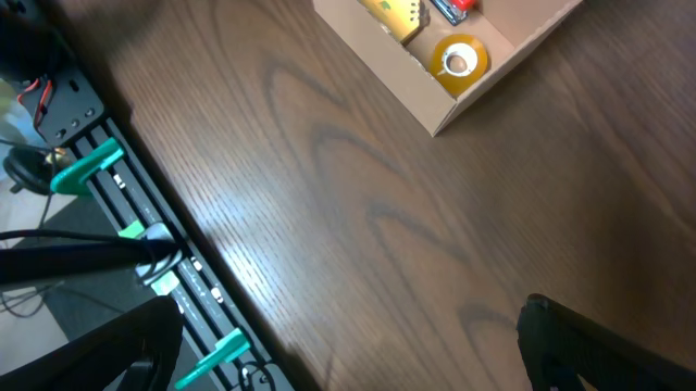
> In image terms, is the tape roll at pixel (460,55) left of the end effector? Yes or no?
No.
> What distance along the pointing axis separates the jaws from the tape roll at pixel (460,55), in inches? Use a full sentence.
Projected onto the approach axis, the distance from the fingertips to the tape roll at pixel (460,55) comes to 12.6 inches.
> Robot, how far up or down in your own frame do you need to shift to line up with the tape roll at pixel (460,55), in inches? Use a full sentence.
The vertical component of the tape roll at pixel (460,55)'s offset from the gripper axis, in the wrist image, is 2.0 inches up.
